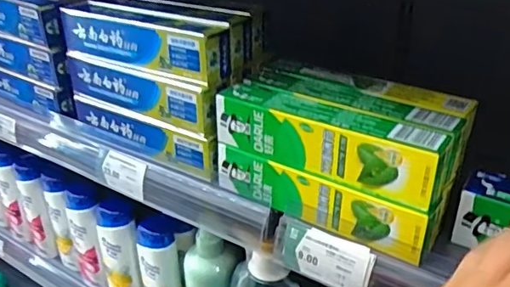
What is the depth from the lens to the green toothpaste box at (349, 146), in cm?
40.0
